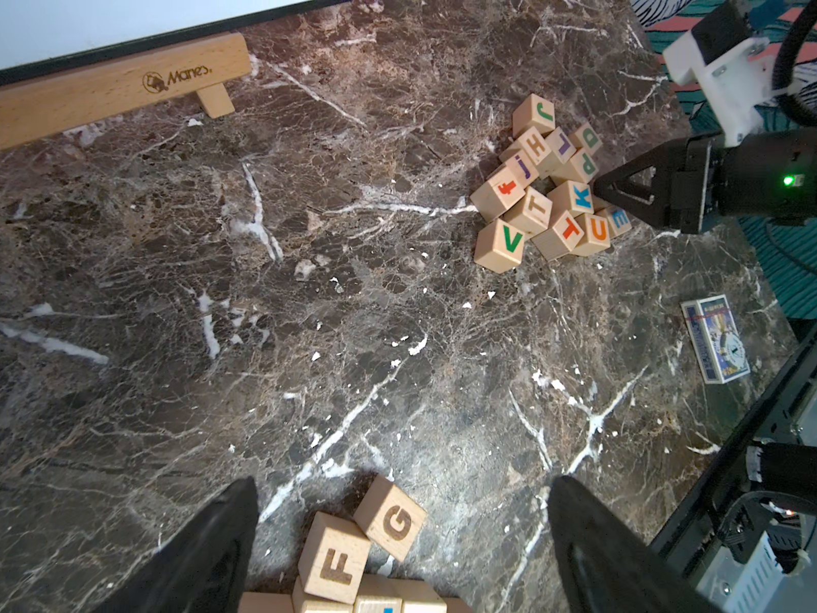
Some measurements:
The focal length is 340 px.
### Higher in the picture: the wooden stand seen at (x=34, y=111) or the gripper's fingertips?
The wooden stand seen at (x=34, y=111)

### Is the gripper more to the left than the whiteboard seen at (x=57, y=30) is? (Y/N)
N

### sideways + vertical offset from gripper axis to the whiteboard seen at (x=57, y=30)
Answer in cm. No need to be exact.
Left 16 centimeters, up 12 centimeters

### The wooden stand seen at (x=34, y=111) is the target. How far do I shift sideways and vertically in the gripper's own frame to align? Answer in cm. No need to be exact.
Left 17 centimeters, up 9 centimeters

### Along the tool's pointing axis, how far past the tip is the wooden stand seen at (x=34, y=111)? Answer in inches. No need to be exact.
5 inches

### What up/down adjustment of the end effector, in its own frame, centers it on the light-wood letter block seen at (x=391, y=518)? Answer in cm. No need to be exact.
Down 12 centimeters

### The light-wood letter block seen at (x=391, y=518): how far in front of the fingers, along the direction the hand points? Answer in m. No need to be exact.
0.07 meters

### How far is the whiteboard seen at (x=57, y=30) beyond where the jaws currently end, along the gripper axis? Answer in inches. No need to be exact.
5 inches

